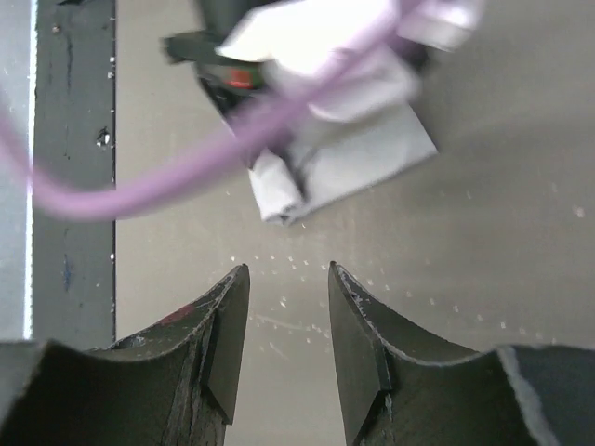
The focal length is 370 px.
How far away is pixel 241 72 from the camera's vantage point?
0.16 m

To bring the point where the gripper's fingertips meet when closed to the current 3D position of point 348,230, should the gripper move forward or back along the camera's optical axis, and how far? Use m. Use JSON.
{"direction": "forward", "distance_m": 0.117}

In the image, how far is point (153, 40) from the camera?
35.2cm

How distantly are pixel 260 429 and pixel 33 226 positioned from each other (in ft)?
1.06

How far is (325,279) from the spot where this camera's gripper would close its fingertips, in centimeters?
12.5

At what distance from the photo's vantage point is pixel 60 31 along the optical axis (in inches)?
15.72

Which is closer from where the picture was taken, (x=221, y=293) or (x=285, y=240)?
(x=221, y=293)

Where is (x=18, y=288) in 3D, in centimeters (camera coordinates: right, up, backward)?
(-30.6, -6.8, -39.5)

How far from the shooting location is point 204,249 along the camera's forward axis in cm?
31.3

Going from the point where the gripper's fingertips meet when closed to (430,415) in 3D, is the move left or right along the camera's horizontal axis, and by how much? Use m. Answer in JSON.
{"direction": "right", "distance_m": 0.022}

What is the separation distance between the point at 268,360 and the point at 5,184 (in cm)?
37.4

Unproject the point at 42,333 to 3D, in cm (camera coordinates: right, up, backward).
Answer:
(-26.6, -11.2, -37.6)

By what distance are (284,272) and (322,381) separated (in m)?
0.08

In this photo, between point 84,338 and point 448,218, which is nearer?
point 448,218

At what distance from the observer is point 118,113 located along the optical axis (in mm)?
363

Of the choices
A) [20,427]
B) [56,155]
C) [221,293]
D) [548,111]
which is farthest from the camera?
[56,155]

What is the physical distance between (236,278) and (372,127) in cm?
18.1

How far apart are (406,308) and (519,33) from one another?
0.630 ft

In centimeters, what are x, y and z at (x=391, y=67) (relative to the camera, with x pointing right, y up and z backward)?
(3.2, 5.4, -12.3)

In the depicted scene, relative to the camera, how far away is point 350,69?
0.392ft

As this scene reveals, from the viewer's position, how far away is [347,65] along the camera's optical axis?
118 mm

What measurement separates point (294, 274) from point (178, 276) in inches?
4.40

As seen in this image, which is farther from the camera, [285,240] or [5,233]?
[5,233]

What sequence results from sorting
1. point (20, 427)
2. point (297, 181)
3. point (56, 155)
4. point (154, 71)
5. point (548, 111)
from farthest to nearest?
point (56, 155), point (154, 71), point (297, 181), point (548, 111), point (20, 427)

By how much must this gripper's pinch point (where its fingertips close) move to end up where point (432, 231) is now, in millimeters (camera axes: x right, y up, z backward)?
(94, 16, -94)

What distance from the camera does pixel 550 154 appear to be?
0.22 meters

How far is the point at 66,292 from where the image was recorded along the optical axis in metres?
0.37
